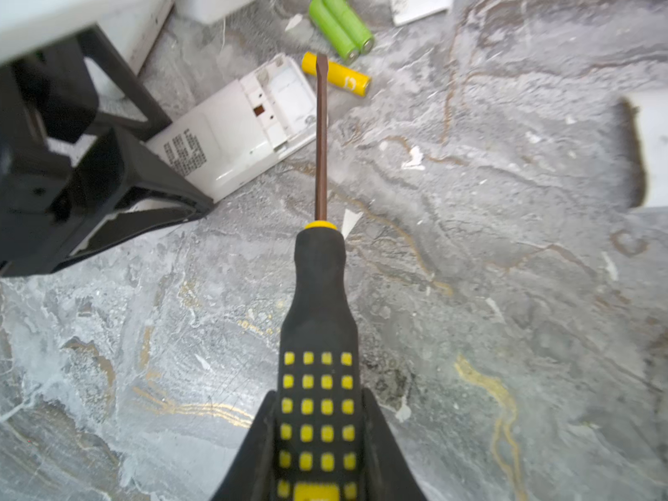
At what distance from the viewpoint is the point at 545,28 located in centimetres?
16.0

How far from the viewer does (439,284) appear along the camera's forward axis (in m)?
0.149

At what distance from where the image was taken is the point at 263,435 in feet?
0.209

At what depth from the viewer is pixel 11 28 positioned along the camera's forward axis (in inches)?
2.39

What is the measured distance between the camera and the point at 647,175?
0.145m

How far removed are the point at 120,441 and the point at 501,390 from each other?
20.8 cm

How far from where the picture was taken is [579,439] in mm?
134

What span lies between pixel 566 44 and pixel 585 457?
19.0cm

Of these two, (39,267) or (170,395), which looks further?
(170,395)

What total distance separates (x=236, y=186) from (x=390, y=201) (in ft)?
0.293

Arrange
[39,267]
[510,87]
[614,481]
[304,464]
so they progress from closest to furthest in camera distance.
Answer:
1. [304,464]
2. [39,267]
3. [614,481]
4. [510,87]

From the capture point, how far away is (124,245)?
173 millimetres

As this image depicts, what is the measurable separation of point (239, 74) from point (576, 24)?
7.64 inches

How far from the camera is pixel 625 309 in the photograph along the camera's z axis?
0.455 feet

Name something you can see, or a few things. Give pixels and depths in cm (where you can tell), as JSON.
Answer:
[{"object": "yellow battery", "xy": [342, 78], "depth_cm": 16.1}, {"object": "screwdriver", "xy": [320, 303]}]

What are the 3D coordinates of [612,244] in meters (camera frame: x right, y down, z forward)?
(0.132, -0.003, 0.143)

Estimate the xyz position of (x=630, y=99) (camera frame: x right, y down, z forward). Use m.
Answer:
(0.138, -0.066, 0.140)

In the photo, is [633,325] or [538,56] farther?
[538,56]
